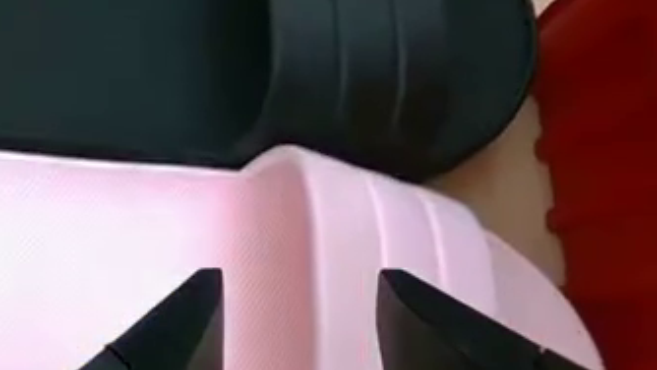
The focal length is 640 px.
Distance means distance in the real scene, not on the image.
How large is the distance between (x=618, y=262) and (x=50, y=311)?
196 mm

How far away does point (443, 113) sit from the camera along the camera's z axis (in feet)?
0.73

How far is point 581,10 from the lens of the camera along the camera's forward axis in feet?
0.91

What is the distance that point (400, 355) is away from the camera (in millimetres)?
95

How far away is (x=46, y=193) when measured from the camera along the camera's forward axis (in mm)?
175

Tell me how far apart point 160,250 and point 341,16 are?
0.09 m

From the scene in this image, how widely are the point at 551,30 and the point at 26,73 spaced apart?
0.726 feet

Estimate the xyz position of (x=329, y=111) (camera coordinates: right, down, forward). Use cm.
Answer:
(0.0, -2.3, 19.8)

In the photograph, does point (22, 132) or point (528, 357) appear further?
point (22, 132)

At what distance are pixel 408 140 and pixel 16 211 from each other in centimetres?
12.6

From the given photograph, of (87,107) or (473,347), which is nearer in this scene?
(473,347)

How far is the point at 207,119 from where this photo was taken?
204mm

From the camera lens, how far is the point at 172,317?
3.22 inches

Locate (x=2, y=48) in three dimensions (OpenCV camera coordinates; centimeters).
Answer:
(-10.2, -4.3, 18.7)

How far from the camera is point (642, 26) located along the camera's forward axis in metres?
0.25

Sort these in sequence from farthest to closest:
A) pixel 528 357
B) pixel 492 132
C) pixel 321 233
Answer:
pixel 492 132 → pixel 321 233 → pixel 528 357

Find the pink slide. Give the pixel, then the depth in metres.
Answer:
[67, 260], 0.171 metres

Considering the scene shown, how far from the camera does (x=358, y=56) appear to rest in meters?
0.20
